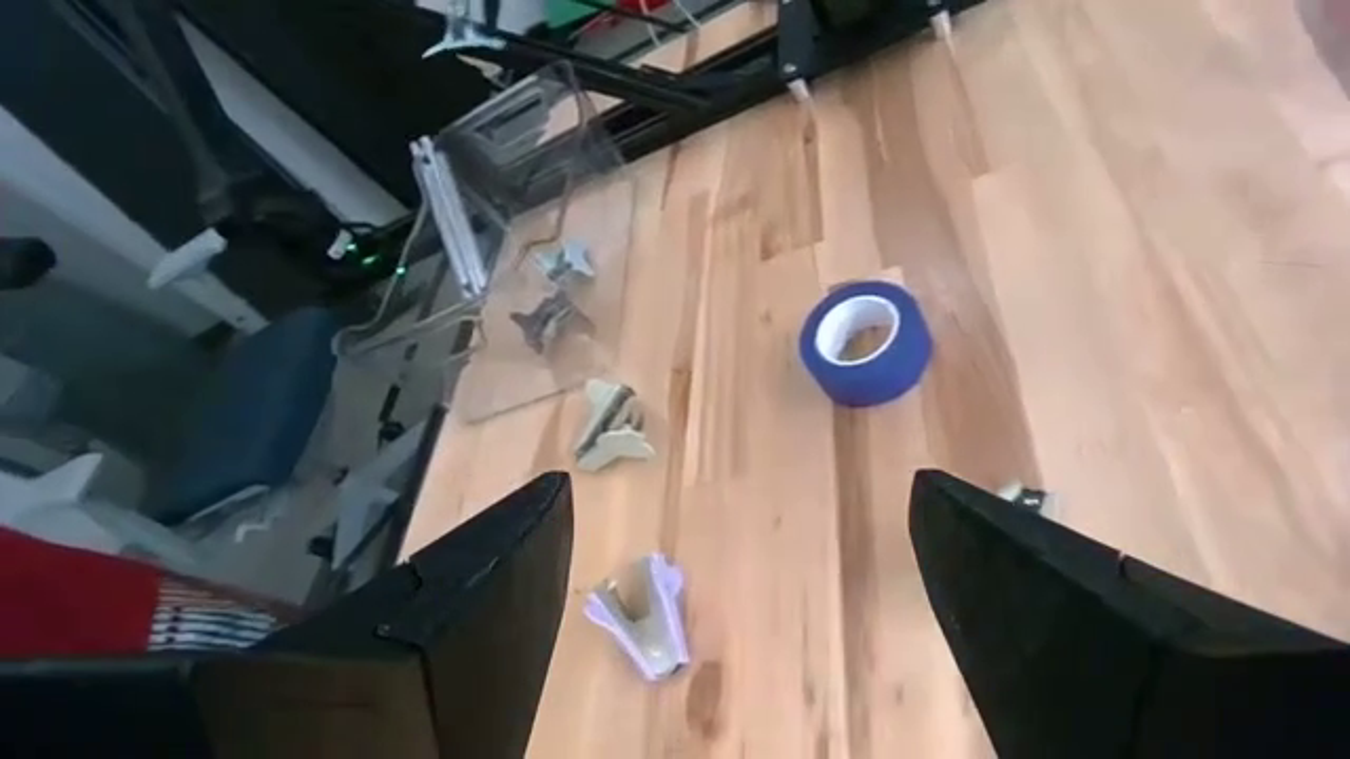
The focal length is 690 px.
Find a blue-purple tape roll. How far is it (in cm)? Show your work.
Position in the image: (870, 380)
Opposite edges: (814, 378), (918, 309)
Apparent span = sqrt((918 - 814)**2 + (378 - 309)**2) = 125 px
Real span ~ 6.0 cm
Distance = focal length * real span / apparent span = 690 * 6.0 / 125 = 33.1 cm
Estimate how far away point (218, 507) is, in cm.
140.0
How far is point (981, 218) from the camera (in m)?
0.372
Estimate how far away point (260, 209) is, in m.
0.676
